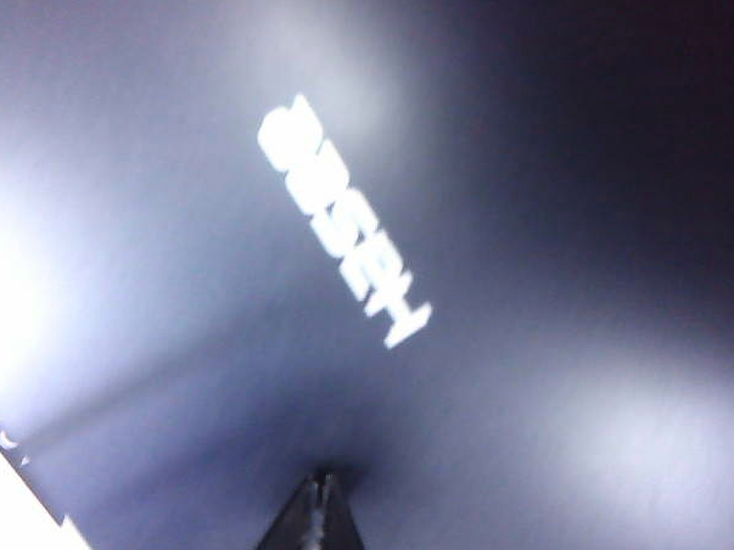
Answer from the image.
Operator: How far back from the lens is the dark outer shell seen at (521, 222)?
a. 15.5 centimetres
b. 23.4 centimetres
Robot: a. 15.5 centimetres
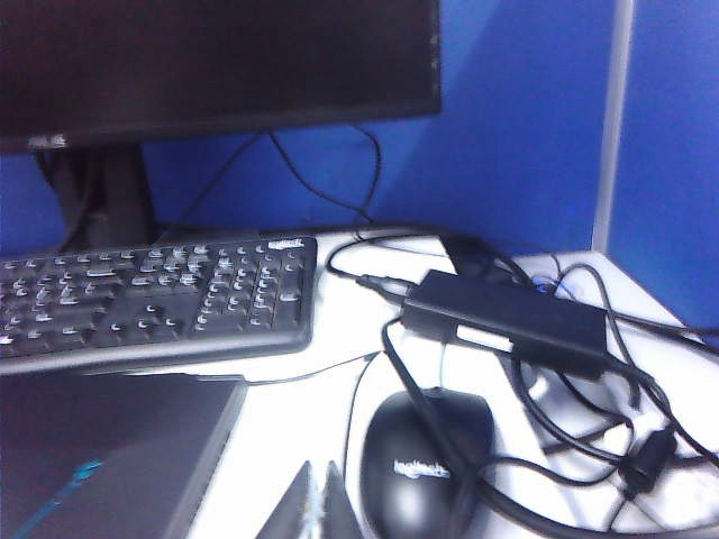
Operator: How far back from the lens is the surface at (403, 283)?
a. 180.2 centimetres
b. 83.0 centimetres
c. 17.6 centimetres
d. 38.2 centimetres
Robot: d. 38.2 centimetres
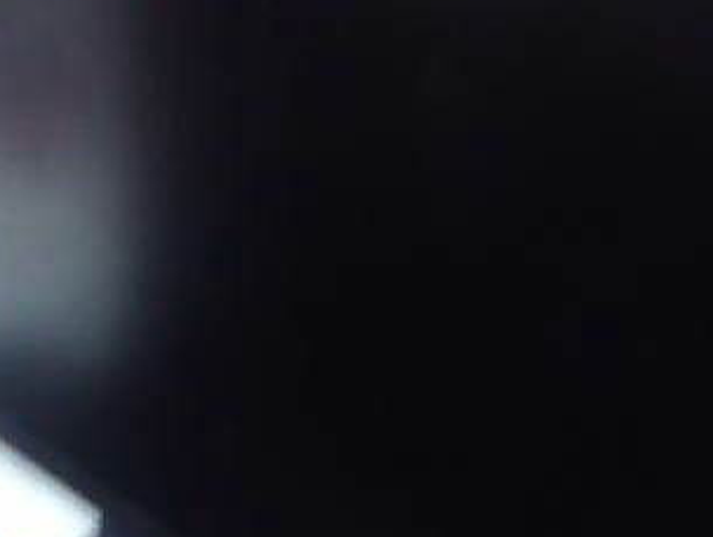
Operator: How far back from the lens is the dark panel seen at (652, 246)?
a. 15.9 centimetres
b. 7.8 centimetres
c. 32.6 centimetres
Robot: a. 15.9 centimetres
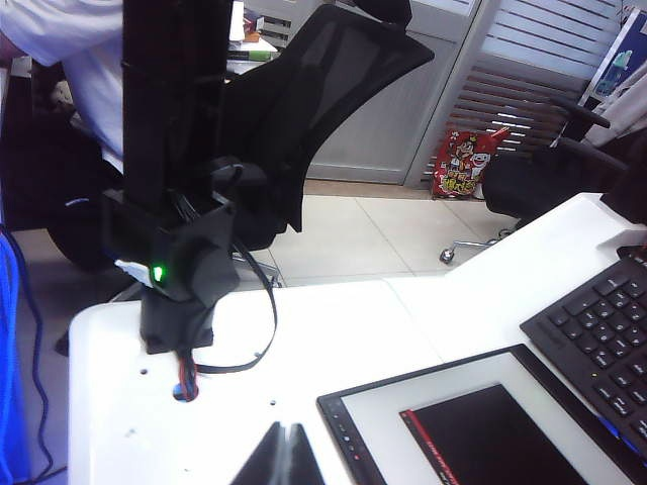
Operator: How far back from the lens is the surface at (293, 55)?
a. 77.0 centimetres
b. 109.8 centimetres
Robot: b. 109.8 centimetres
